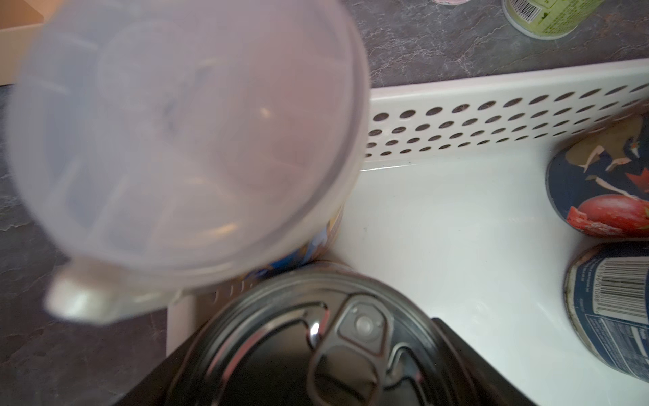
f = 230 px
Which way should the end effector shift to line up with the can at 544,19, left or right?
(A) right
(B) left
(A)
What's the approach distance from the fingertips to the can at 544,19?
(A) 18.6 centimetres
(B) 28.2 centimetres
(A)
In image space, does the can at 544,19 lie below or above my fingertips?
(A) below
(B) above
(B)
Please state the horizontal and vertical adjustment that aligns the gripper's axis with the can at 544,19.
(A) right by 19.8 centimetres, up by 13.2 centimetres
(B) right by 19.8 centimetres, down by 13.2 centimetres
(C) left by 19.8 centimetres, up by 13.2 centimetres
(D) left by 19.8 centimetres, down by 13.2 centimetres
(A)
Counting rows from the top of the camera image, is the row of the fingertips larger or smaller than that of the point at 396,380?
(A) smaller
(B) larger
(A)
